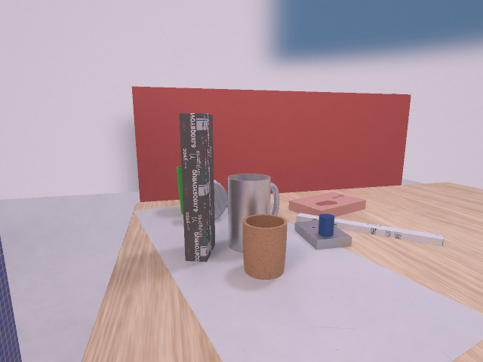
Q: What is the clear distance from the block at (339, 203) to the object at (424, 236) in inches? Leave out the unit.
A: 0.3
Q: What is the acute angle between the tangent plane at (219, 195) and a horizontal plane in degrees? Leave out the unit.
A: 90
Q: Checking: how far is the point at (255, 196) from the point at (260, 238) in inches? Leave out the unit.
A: 3.3
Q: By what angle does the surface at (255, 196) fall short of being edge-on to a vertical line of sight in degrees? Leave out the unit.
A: 0
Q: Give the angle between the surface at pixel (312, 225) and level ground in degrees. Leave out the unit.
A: 0
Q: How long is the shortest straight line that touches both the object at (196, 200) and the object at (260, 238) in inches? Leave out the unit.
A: 2.1
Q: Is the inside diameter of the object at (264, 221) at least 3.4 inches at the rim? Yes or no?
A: no
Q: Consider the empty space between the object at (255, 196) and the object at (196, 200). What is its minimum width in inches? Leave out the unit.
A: 0.8
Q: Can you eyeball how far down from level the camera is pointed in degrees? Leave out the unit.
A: 11
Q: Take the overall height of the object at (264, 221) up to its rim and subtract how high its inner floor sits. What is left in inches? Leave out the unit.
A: 2.3
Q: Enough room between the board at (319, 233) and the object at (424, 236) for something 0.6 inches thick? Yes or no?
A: no
